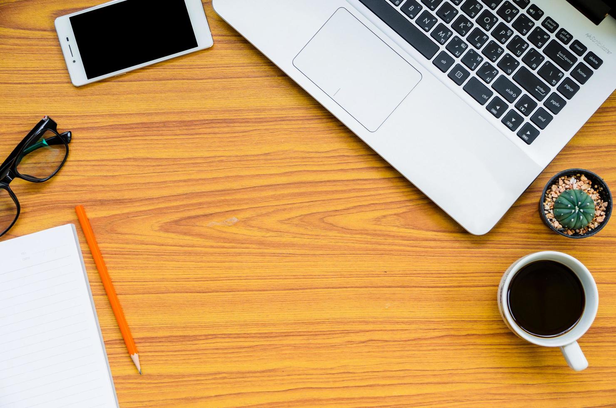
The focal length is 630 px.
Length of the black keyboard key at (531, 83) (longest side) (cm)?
approximately 3.4 cm

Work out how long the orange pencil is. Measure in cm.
approximately 17.2 cm

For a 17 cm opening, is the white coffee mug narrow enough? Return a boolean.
true

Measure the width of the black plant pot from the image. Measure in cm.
approximately 6.8 cm

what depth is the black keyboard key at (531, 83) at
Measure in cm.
approximately 57.6 cm

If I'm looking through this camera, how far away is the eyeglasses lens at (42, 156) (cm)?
approximately 62.9 cm

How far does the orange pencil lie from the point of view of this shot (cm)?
approximately 60.8 cm

